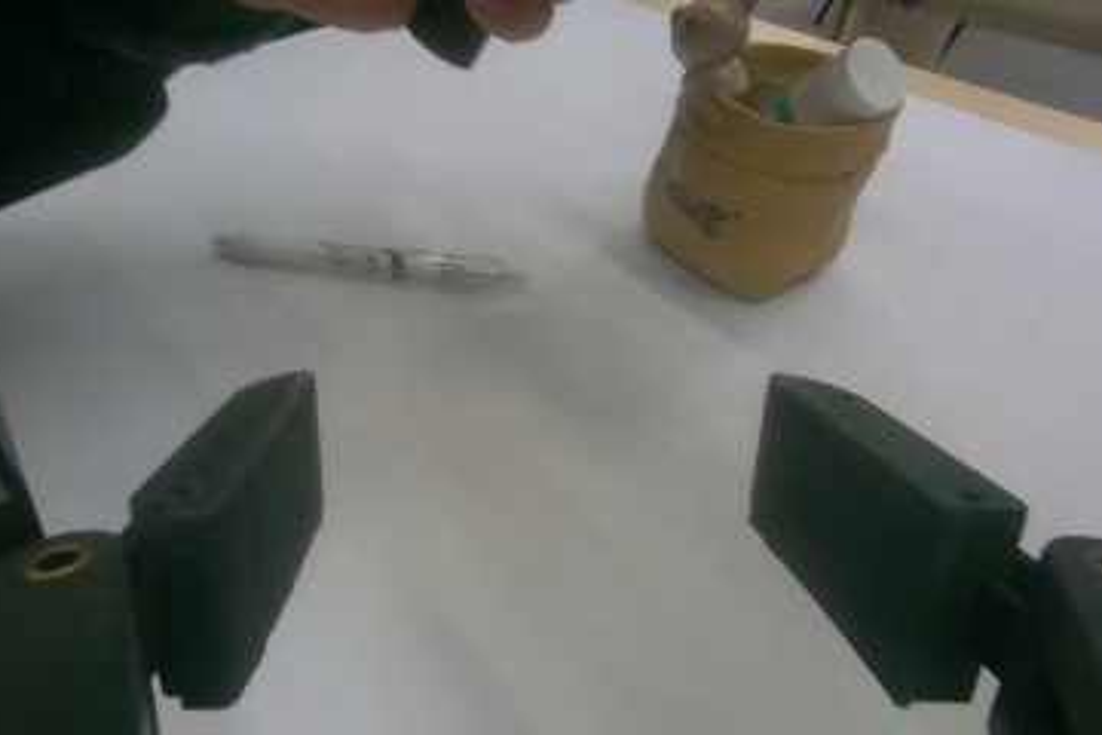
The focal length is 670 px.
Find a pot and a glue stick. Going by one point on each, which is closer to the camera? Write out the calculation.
Pot: pixel (754, 185), depth: about 24.4 cm
Glue stick: pixel (846, 81), depth: about 21.7 cm
Depths: 21.7 < 24.4
Answer: glue stick
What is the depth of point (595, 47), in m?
0.468
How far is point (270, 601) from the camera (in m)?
0.079
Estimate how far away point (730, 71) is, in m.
0.243
